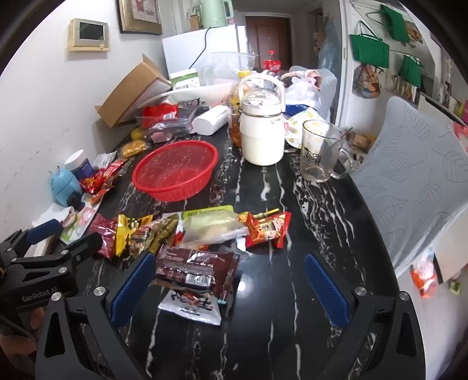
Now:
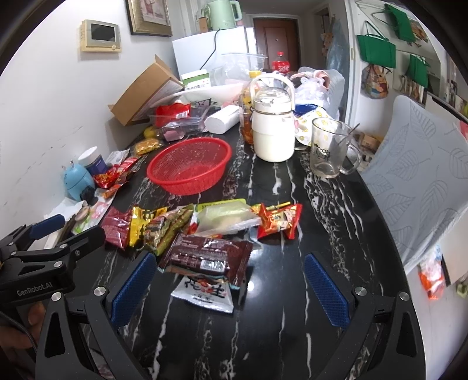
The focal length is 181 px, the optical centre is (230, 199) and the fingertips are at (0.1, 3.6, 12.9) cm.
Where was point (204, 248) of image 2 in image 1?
[189, 262]
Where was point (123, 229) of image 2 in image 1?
[109, 237]
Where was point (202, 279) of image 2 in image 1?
[188, 293]
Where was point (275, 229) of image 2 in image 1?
[262, 239]
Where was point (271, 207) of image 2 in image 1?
[259, 215]
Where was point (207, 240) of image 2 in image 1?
[193, 253]
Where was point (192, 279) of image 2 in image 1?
[178, 292]
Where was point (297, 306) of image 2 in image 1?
[285, 317]
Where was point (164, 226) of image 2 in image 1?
[149, 237]
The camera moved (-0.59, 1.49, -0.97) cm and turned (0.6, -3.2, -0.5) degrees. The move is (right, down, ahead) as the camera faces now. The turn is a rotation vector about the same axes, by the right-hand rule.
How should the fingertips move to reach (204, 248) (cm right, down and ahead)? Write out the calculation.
In image 1: (189, 262)
Lens distortion: too large to triangulate
Depth ≈ 20.3 cm
Right of the camera ≈ -3.0 cm
Down from the camera ≈ 5.7 cm
Offset = (right, down, depth) − fingertips = (-3.0, 5.7, 20.3) − (0.1, 3.6, 12.9) = (-3.1, 2.1, 7.4) cm
Would the fingertips close on that exact spot? no
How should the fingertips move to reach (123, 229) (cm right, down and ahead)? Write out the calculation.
In image 1: (109, 237)
Lens distortion: too large to triangulate
Depth ≈ 27.4 cm
Right of the camera ≈ -18.7 cm
Down from the camera ≈ 5.1 cm
Offset = (right, down, depth) − fingertips = (-18.7, 5.1, 27.4) − (0.1, 3.6, 12.9) = (-18.8, 1.5, 14.5) cm
Would the fingertips close on that exact spot? no
